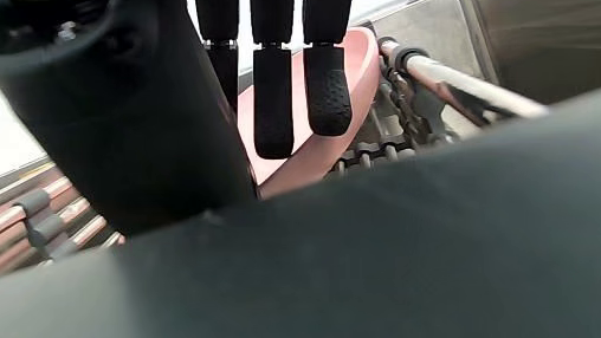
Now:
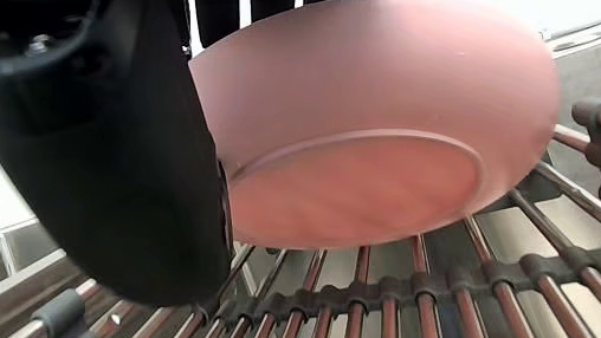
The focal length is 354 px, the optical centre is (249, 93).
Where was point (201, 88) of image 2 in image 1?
hidden
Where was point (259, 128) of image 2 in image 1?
hidden
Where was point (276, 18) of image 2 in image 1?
moved
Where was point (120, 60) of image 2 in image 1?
on the gripper
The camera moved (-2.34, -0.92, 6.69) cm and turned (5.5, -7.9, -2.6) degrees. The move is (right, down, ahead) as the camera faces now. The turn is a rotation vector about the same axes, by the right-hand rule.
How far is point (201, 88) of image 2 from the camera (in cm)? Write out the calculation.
In image 1: hidden, so can't triangulate
Depth by eye ≈ 10.0 cm
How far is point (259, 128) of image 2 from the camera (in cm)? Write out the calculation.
In image 1: hidden, so can't triangulate
Depth by eye ≈ 9.7 cm
